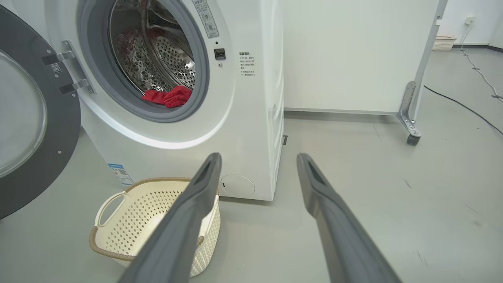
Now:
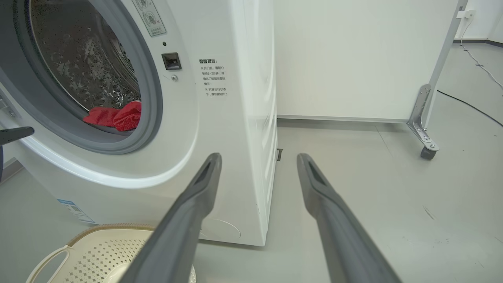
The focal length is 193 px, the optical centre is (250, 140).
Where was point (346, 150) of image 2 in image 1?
[342, 137]
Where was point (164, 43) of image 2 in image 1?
[216, 42]
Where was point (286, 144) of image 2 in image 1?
[291, 132]
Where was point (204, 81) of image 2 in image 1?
[241, 66]
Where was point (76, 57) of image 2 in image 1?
[127, 53]
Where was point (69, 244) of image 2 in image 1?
[126, 190]
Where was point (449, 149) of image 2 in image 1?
[432, 137]
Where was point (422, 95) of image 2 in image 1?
[409, 90]
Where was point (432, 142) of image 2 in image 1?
[416, 129]
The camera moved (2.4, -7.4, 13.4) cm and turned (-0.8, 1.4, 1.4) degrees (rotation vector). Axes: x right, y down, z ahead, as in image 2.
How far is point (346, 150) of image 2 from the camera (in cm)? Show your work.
In image 1: (342, 137)
Lens distortion: small
With the camera's turn undone = (342, 137) rotated by (0.8, -1.4, -1.4) degrees = (336, 132)
Parallax in y = 132 - 150 = -18 px
Pixels from centre = 132 - 140 = -8 px
Depth = (focal length · move down - pixels from centre · move ahead) / parallax = (193 · (-7.4) - (-8) · 13.4) / (-18) = (-1428.2 - (-107.2)) / (-18) = -1321 / (-18) = 73.4 cm
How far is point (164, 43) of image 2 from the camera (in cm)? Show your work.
In image 1: (216, 42)
Lens distortion: small
With the camera's turn undone = (216, 42) rotated by (0.8, -1.4, -1.4) degrees = (208, 39)
Parallax in x = 208 - 164 = 44 px
Pixels from centre = 208 - 250 = -42 px
Depth = (focal length · move right - pixels from centre · move ahead) / parallax = (193 · 2.4 - (-42) · 13.4) / 44 = (463.2 - (-562.8)) / 44 = 1026 / 44 = 23.3 cm
